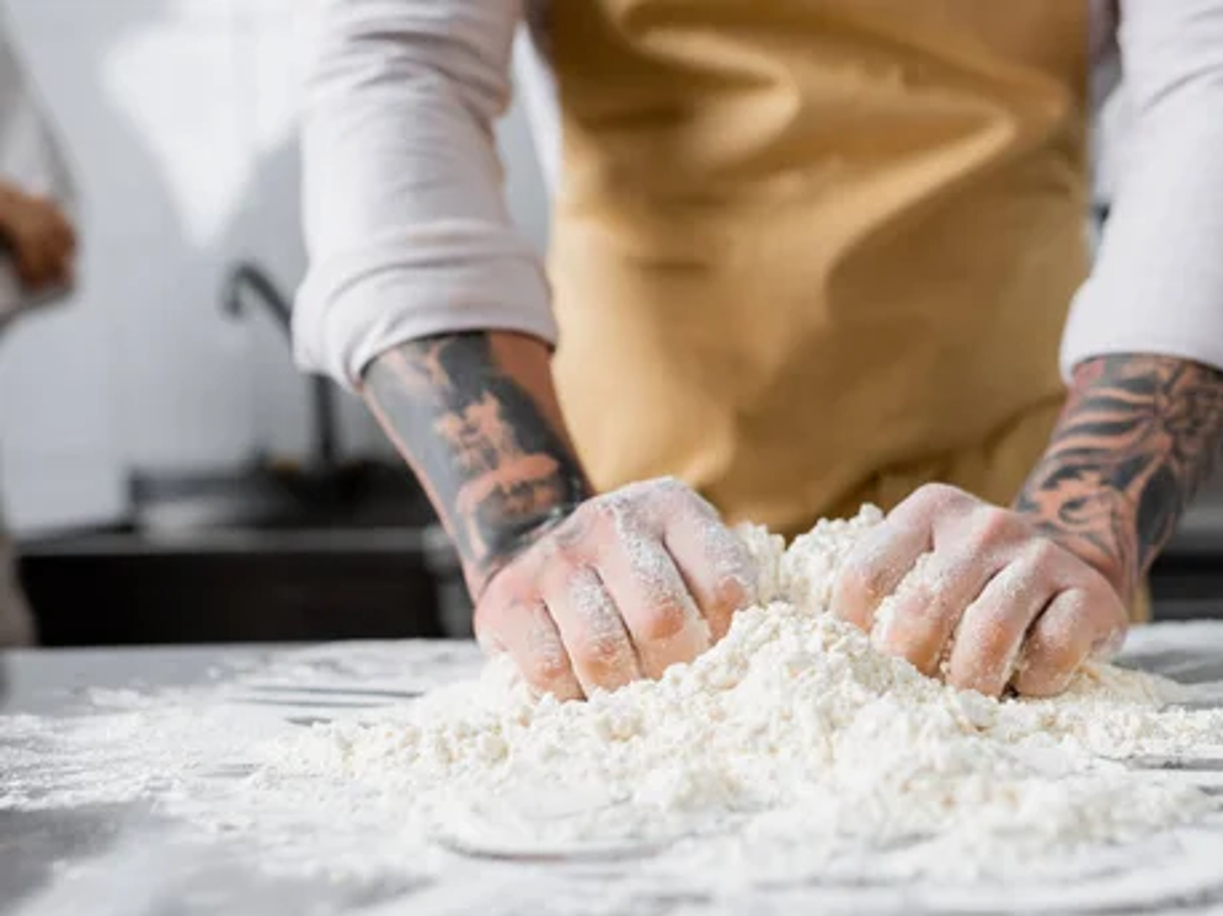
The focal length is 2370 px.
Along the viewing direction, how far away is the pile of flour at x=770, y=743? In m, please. 1.021 metres
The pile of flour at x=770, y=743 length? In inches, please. 14.9 inches
